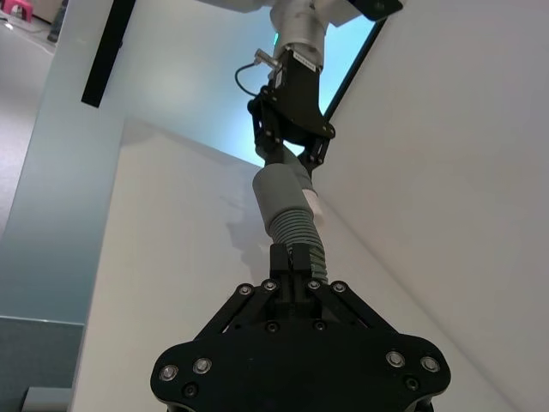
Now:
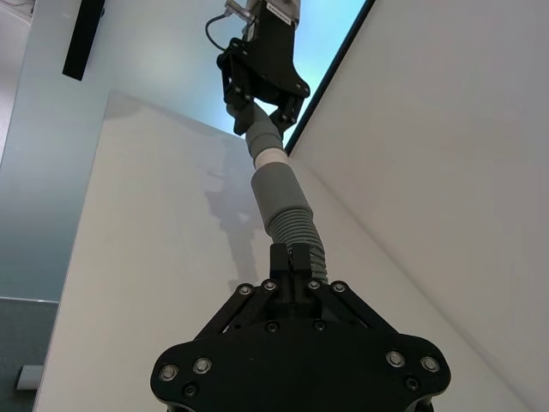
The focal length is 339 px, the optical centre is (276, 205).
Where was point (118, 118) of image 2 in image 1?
[138, 146]
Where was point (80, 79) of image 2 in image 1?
[97, 106]
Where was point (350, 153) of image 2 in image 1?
[361, 178]
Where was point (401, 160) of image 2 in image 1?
[414, 187]
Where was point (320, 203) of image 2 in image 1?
[333, 229]
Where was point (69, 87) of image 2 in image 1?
[86, 115]
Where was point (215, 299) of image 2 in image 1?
hidden
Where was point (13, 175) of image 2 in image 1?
[29, 197]
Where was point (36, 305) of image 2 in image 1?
[45, 326]
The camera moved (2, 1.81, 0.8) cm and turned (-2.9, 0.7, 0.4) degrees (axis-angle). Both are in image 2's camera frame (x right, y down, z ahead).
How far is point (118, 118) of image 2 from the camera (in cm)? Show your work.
Match in image 1: (138, 146)
Lens distortion: small
Corrected for the turn = (138, 146) rotated by (2.9, -0.7, -0.4) degrees = (131, 129)
Shift in x = 131 − 118 = 13 px
Pixels from centre = 131 − 276 = -145 px
Depth = (focal length × move right − pixels from centre × move ahead) ÷ shift = (339 × 2 − (-145) × 0.8) ÷ 13 = (678 − (-116)) ÷ 13 = 794 ÷ 13 = 61.1 cm
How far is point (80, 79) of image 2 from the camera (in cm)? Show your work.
Match in image 1: (97, 106)
Lens distortion: small
Corrected for the turn = (97, 106) rotated by (2.9, -0.7, -0.4) degrees = (88, 88)
Shift in y = 88 − 79 = 9 px, too small to triangulate
Estimated depth ≈ 85.6 cm
